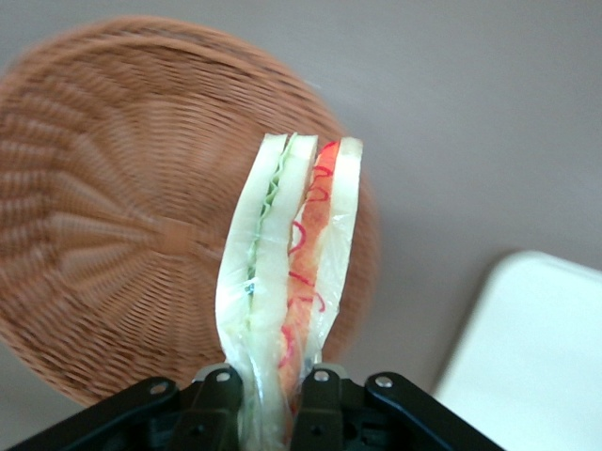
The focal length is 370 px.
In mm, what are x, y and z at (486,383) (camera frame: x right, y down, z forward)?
(165, 138, 327)

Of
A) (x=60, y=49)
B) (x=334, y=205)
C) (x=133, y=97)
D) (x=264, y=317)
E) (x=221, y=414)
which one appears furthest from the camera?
(x=133, y=97)

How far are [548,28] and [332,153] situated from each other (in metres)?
0.225

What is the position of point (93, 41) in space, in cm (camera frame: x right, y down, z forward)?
(-12.8, -11.5, 22.1)

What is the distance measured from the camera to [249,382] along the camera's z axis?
0.387 feet

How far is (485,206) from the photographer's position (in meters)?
0.294

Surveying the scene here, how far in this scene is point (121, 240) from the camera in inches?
11.53

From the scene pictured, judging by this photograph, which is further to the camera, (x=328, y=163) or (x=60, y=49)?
(x=60, y=49)

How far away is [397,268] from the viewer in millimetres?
306

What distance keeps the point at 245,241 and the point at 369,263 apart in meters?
0.127

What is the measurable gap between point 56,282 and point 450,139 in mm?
338

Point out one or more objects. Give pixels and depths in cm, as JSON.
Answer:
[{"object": "basket", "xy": [103, 225], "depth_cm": 29.1}, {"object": "sandwich", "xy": [292, 254], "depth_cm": 13.7}]

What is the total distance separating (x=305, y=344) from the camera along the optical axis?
122 millimetres

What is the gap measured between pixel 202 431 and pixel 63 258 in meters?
0.275

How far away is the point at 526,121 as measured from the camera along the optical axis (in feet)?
0.916

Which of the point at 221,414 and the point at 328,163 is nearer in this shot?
the point at 221,414

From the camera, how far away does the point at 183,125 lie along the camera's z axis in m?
0.271

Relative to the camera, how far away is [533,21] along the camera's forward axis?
0.867 feet
